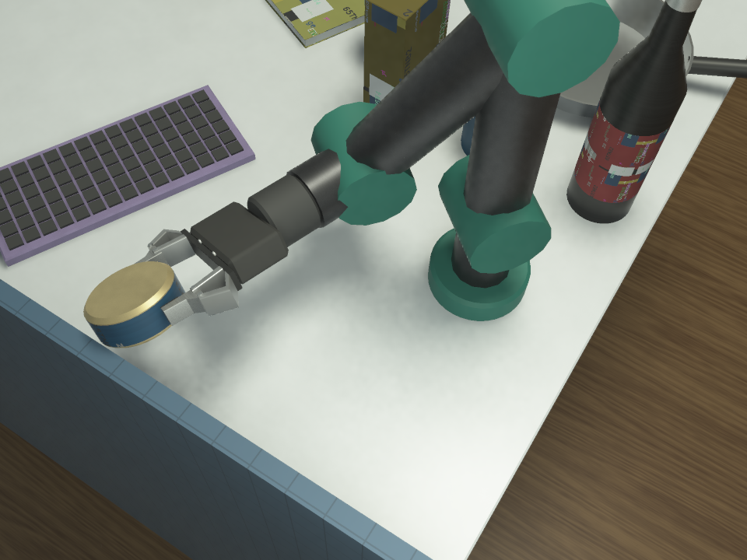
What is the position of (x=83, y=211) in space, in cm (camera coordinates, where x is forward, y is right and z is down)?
(90.6, -32.4, -7.7)

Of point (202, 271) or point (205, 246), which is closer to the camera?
point (205, 246)

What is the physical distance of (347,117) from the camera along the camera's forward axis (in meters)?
0.775

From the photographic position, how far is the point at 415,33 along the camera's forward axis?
0.873 metres

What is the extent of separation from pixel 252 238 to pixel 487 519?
0.339 m

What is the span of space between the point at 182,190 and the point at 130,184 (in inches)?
2.30

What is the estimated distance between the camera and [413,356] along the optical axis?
840mm

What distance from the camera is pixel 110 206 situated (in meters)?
0.911

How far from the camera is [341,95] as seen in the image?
3.376ft

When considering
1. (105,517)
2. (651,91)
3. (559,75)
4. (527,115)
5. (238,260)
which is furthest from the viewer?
(105,517)

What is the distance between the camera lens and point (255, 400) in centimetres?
81.0

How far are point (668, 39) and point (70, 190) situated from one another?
25.59 inches

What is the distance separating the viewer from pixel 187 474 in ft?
2.772

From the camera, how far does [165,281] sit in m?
0.699

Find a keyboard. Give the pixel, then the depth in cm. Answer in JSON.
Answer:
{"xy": [115, 172], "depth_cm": 93.5}

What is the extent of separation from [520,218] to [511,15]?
0.754ft

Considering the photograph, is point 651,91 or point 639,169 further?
point 639,169

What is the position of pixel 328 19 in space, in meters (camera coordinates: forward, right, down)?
(1.080, -0.060, -0.347)
